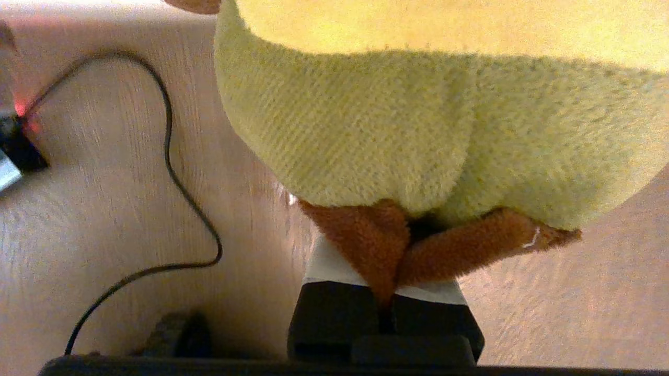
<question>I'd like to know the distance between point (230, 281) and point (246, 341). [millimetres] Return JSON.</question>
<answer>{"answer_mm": 137}</answer>
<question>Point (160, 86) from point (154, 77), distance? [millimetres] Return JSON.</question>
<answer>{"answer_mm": 16}</answer>
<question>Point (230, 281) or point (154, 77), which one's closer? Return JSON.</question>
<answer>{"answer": "point (154, 77)"}</answer>
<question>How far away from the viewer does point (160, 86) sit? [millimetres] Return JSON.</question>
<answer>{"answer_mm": 528}</answer>
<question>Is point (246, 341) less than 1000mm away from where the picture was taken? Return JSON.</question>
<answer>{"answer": true}</answer>
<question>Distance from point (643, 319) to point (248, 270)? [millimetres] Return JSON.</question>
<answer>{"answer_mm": 735}</answer>
